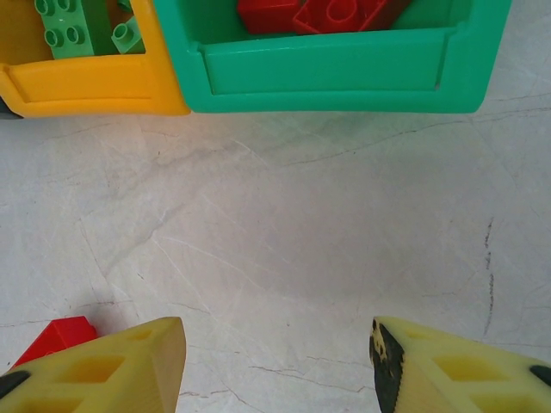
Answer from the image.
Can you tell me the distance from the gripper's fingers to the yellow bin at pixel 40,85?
18.3 cm
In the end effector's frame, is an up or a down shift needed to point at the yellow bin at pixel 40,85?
up
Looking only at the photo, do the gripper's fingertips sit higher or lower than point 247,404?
higher
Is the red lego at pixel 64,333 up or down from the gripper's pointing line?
down
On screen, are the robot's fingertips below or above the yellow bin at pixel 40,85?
below
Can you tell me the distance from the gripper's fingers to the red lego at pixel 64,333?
13.3 cm
